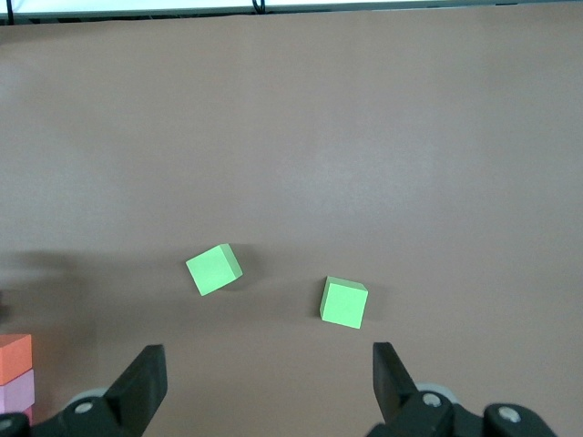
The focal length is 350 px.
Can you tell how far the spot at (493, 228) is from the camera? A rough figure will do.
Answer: 59 centimetres.
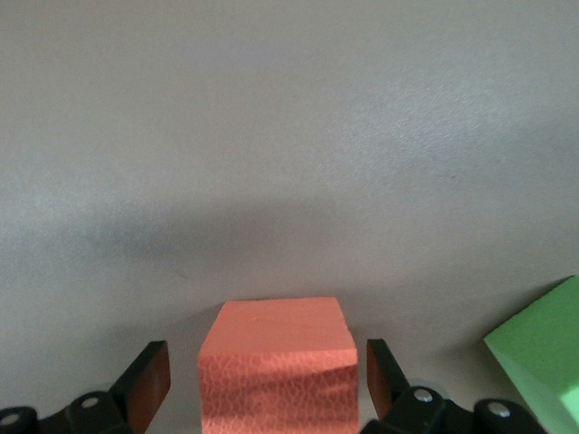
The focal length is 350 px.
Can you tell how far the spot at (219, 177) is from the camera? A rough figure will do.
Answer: 18 centimetres.
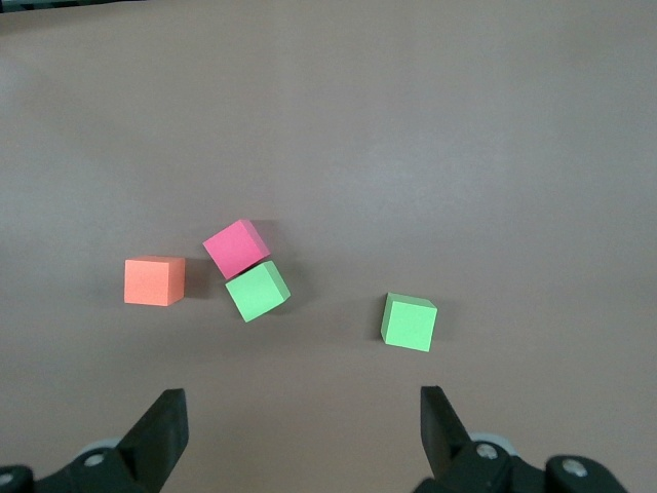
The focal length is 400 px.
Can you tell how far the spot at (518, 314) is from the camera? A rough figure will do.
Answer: 58 centimetres.
